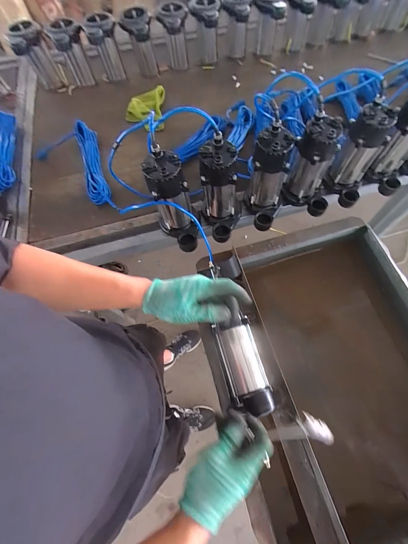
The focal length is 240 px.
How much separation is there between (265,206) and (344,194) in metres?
0.26

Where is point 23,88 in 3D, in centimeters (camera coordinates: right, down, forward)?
(-83.1, -85.0, 121.3)

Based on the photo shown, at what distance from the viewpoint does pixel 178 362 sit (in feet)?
4.50

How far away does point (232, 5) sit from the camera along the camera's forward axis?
102.7 cm

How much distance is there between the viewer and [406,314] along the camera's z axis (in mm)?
650

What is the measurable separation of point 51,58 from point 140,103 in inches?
18.27

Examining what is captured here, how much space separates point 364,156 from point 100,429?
0.88 meters

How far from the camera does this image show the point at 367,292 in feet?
2.34

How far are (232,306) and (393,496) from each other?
693 millimetres

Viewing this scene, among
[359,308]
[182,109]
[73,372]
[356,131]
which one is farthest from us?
[359,308]

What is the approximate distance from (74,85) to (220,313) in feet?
4.38

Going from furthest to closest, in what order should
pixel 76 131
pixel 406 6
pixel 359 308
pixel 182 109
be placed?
pixel 406 6 > pixel 76 131 > pixel 359 308 > pixel 182 109

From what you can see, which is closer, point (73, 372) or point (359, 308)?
point (73, 372)

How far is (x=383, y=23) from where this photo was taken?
1.17 meters

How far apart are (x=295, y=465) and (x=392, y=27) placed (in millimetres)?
2055

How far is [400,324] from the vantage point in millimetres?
661

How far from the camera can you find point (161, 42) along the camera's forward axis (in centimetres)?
117.0

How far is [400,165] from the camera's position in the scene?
0.71 metres

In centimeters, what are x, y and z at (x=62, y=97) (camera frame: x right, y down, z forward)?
(-63.9, -80.4, 118.3)

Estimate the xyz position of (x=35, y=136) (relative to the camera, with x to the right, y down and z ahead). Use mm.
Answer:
(-652, -528, 1011)

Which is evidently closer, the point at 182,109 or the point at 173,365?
the point at 182,109

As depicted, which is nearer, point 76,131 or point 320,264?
point 320,264

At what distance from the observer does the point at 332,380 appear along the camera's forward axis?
70.9cm
